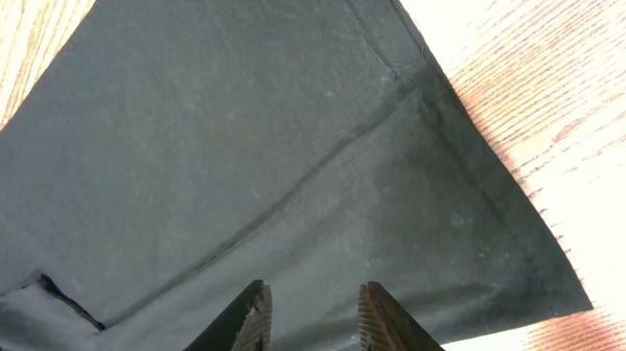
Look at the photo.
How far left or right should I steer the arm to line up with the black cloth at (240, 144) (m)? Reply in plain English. My estimate is 0.051 metres left.
